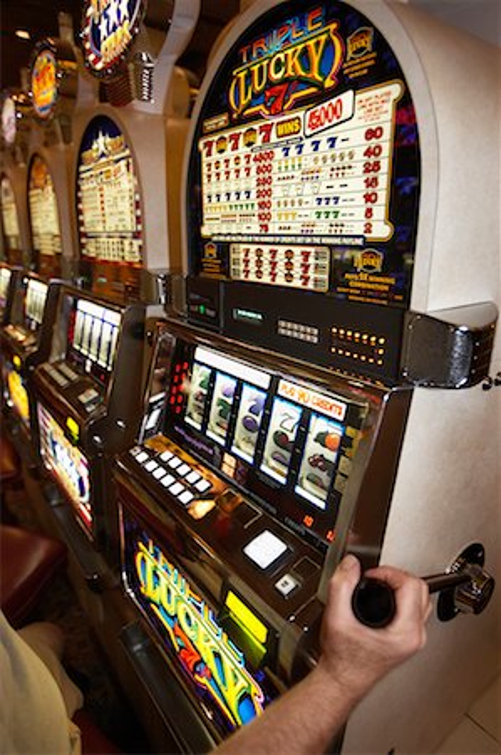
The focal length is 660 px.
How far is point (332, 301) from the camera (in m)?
0.733
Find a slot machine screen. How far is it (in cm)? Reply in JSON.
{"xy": [262, 433], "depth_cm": 83.1}
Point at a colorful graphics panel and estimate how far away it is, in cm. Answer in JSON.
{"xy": [191, 633], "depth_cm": 86.2}
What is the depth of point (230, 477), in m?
0.875
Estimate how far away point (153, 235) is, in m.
1.100
